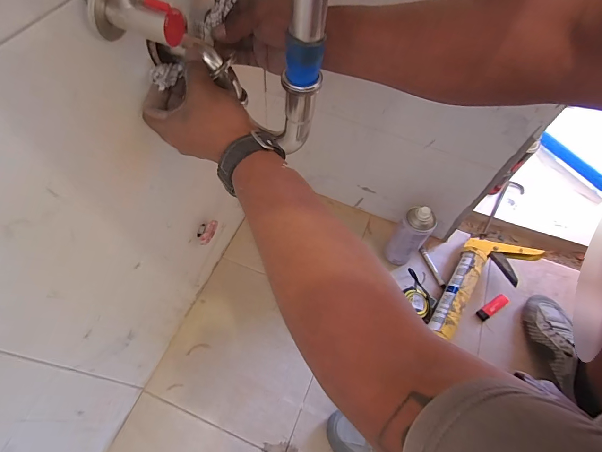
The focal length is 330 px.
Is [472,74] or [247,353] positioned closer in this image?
[472,74]

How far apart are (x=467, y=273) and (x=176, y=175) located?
60.9 centimetres

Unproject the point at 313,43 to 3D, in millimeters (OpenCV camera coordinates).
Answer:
(11, -161, 293)

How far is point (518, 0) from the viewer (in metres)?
0.280

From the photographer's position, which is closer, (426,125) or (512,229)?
(426,125)

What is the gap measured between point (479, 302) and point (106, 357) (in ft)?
2.433

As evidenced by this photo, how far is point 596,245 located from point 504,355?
0.380 metres

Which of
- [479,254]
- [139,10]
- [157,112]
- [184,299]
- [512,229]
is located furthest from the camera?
[512,229]

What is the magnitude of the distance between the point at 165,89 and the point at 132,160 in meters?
0.092

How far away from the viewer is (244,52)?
1.356ft

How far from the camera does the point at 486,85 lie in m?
0.311

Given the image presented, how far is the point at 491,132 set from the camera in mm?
539

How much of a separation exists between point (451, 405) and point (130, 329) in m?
0.473

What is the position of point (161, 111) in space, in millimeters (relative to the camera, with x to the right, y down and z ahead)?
(-144, -118, 344)

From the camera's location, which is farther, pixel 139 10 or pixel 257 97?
pixel 257 97

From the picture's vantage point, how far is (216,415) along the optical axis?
23.99 inches

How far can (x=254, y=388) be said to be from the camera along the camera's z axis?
63.8 cm

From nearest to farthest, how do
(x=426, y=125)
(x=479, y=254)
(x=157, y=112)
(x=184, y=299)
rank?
(x=157, y=112) < (x=426, y=125) < (x=184, y=299) < (x=479, y=254)

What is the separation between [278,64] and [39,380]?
455 millimetres

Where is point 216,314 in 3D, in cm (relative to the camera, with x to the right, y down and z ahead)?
(-18.0, 18.7, 70.6)

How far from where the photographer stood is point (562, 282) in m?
0.755

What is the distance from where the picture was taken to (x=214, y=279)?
74.4 cm

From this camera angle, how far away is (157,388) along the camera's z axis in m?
0.619
